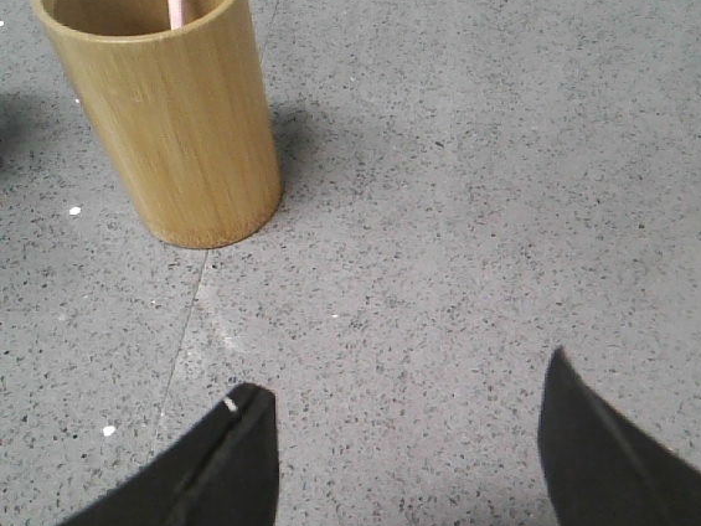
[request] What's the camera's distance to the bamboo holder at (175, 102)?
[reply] 9.8 inches
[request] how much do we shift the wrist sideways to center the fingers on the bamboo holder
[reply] left: 3.6 inches
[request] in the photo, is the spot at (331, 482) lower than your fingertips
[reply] yes
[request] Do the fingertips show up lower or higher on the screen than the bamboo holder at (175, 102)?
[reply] lower
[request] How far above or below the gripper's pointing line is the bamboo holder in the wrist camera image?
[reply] up: 1.6 inches
